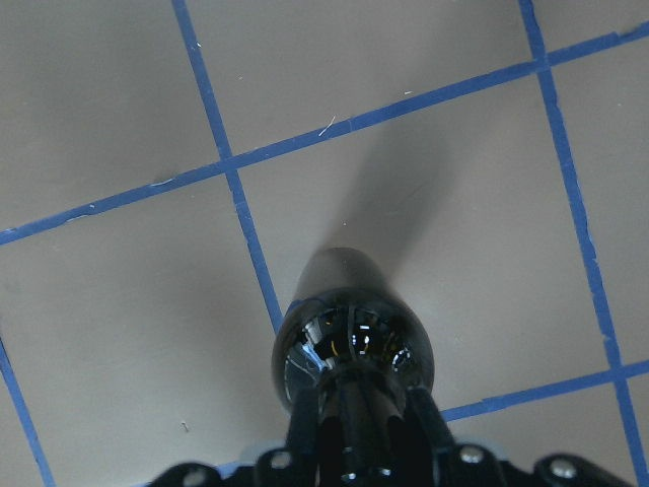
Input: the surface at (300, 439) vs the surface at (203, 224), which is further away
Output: The surface at (203, 224)
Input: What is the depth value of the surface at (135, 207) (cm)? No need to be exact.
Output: 37 cm
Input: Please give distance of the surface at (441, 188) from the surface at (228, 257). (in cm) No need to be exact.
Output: 17 cm
